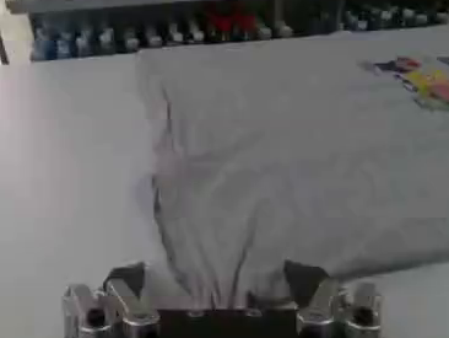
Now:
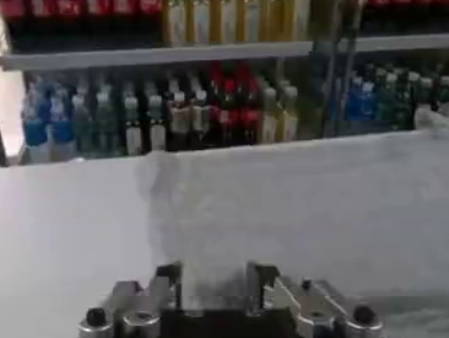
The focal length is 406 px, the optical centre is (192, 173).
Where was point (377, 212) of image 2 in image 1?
[313, 83]
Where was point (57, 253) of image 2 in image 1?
[52, 111]
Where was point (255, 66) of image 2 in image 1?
[252, 7]
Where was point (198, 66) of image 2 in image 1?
[195, 8]
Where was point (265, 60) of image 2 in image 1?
[262, 1]
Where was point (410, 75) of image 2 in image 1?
[405, 12]
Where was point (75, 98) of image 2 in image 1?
[79, 40]
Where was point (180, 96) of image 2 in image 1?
[179, 37]
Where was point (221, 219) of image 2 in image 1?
[184, 89]
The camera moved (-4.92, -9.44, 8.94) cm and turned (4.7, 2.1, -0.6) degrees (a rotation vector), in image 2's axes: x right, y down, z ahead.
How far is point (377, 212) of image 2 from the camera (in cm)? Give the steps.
In image 1: (313, 83)
Lens distortion: small
Without the rotation = (313, 83) rotated by (-4.7, -2.1, 0.6) degrees = (296, 119)
Parallax in y = 119 - 212 = -93 px
Pixels from centre = 119 - 173 = -54 px
Depth = (focal length * move down - pixels from centre * move ahead) / parallax = (406 * (-9.44) - (-54) * 8.94) / (-93) = (-3832.64 - (-482.76)) / (-93) = -3349.88 / (-93) = 36.0 cm
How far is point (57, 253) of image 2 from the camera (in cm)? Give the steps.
In image 1: (52, 111)
Lens distortion: small
Without the rotation = (52, 111) rotated by (-4.7, -2.1, 0.6) degrees = (37, 143)
Parallax in y = 143 - 253 = -110 px
Pixels from centre = 143 - 173 = -30 px
Depth = (focal length * move down - pixels from centre * move ahead) / parallax = (406 * (-9.44) - (-30) * 8.94) / (-110) = (-3832.64 - (-268.2)) / (-110) = -3564.44 / (-110) = 32.4 cm
